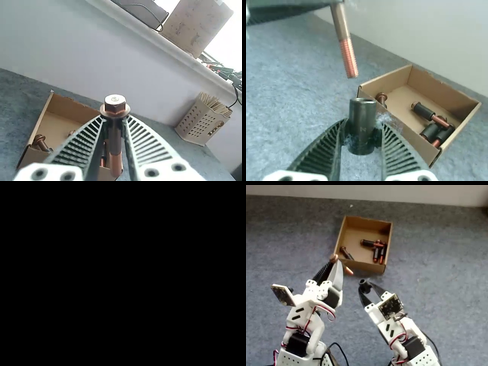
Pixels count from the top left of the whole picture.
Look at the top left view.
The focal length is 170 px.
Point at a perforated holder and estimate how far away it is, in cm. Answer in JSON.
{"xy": [202, 122], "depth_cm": 57.2}
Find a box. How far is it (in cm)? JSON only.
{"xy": [57, 124], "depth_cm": 35.8}
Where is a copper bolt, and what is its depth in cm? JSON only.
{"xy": [114, 128], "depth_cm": 12.3}
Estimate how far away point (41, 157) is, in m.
0.24
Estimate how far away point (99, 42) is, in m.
0.44
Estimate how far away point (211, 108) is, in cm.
56.9
